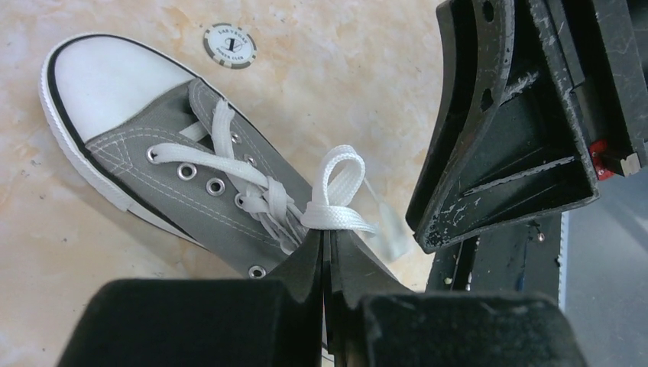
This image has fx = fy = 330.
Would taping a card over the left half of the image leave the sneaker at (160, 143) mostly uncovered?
no
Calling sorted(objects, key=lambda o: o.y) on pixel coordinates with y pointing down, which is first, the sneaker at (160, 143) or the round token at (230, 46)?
the round token
